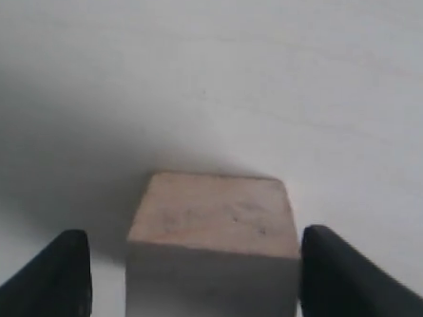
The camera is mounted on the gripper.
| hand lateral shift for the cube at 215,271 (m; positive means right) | 0.004 |
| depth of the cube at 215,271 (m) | 0.105 |
